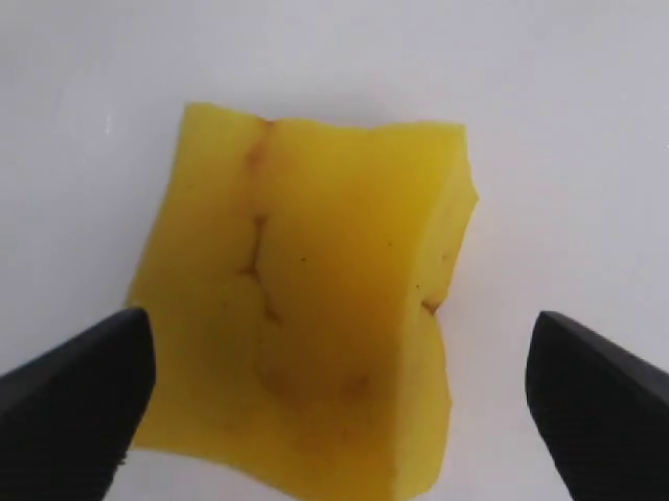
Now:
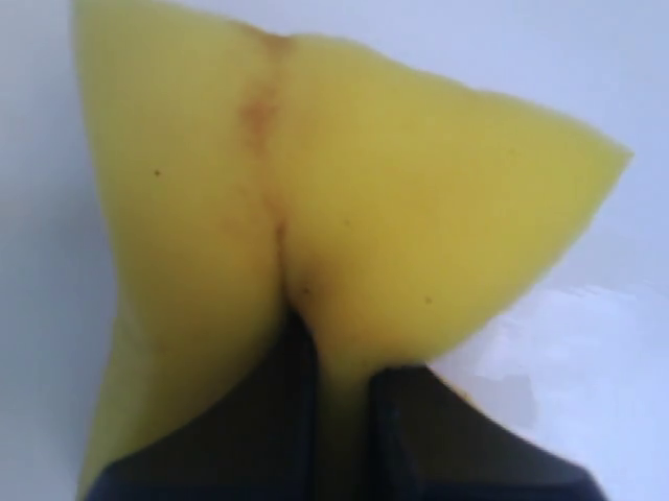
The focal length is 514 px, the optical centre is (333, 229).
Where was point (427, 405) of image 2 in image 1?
on the gripper
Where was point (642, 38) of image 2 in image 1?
out of view
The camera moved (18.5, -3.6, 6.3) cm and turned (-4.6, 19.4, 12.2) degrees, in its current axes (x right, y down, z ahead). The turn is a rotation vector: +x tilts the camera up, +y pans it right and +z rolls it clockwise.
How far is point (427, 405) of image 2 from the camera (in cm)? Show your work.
Match in image 1: it moves with the camera, so can't triangulate
Depth ~ 8.0 cm
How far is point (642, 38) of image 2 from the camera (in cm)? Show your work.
Match in image 1: out of view, so can't triangulate
Depth ~ 15.6 cm
